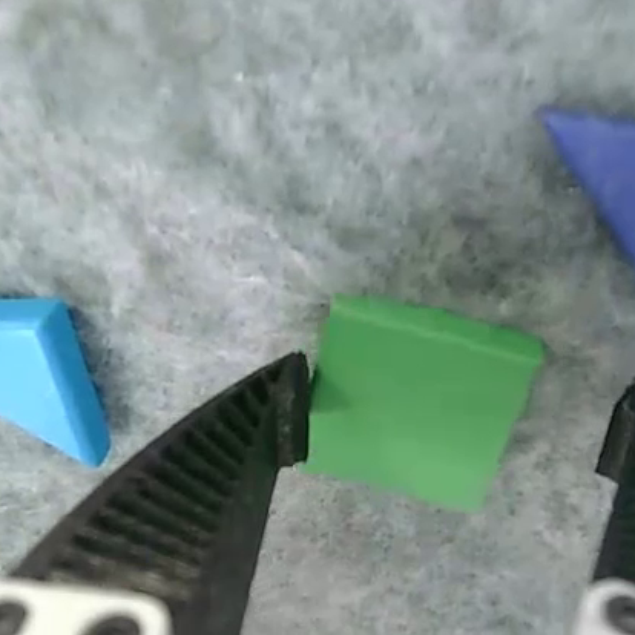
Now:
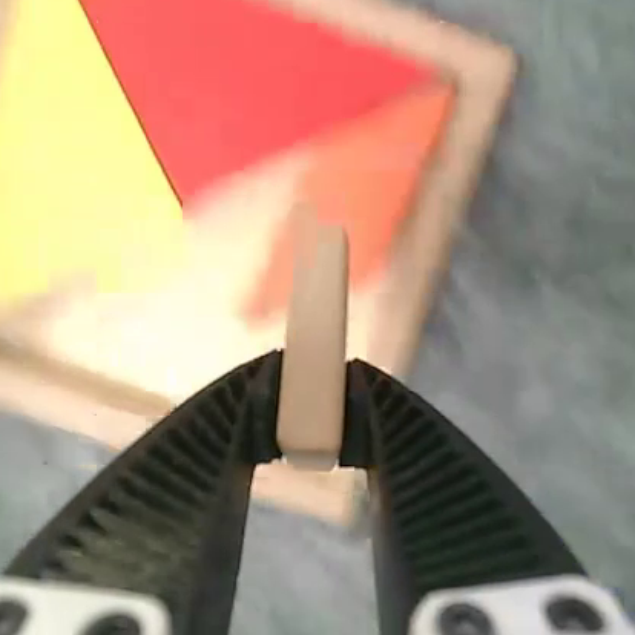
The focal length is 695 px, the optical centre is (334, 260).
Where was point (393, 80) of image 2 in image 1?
out of view
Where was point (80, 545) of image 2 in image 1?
on the gripper
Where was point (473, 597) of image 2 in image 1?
on the gripper
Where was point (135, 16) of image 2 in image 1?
out of view
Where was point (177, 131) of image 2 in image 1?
out of view
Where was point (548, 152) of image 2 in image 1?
out of view
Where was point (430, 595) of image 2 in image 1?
on the gripper
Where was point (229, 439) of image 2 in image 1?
on the gripper
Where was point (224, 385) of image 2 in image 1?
on the gripper
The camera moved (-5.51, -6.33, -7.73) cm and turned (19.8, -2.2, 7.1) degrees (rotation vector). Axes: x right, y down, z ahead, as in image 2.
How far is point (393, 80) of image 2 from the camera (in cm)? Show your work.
In image 1: out of view, so can't triangulate
Depth by eye ≈ 16.5 cm
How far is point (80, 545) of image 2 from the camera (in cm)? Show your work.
In image 1: it moves with the camera, so can't triangulate
Depth by eye ≈ 8.2 cm
